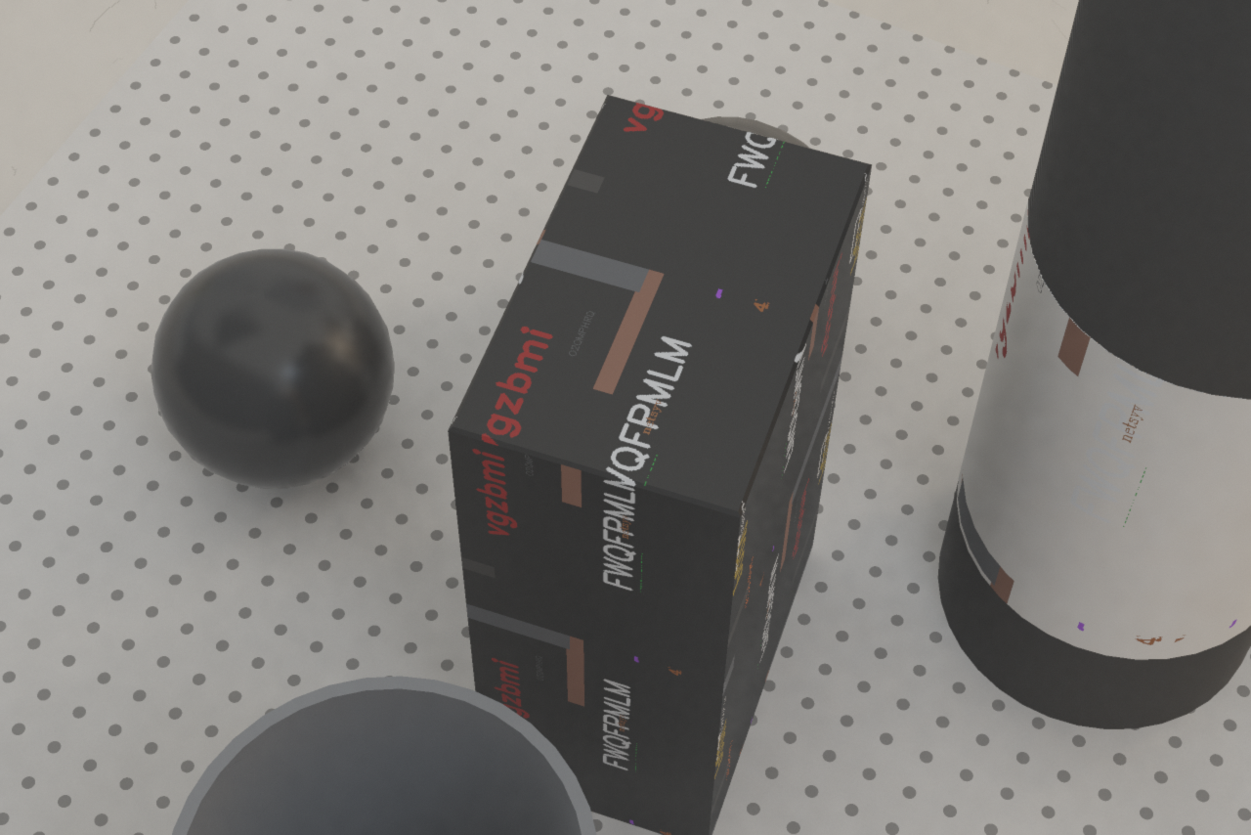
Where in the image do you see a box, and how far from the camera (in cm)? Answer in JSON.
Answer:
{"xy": [656, 451], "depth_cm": 43.3}

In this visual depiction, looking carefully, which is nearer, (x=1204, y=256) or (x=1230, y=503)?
(x=1204, y=256)

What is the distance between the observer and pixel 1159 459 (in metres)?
0.477

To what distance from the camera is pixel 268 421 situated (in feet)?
1.885

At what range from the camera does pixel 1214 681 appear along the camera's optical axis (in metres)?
0.575

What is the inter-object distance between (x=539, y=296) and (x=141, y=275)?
248 millimetres

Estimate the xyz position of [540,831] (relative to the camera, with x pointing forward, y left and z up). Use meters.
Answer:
(0.489, 0.019, -0.093)

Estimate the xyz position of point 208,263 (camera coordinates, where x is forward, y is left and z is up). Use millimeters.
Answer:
(667, 128, 47)

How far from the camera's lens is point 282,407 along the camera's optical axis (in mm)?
574

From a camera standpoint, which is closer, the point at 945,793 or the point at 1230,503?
the point at 1230,503

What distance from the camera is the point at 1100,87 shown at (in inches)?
16.46

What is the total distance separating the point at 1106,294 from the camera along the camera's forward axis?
0.449 metres

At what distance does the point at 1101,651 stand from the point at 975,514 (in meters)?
0.046

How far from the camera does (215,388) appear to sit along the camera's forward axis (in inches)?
22.57

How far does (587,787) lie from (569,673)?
60mm

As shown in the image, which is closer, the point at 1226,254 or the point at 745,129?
the point at 1226,254

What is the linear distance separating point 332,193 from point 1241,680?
31.0 centimetres

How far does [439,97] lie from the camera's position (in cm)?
70.7
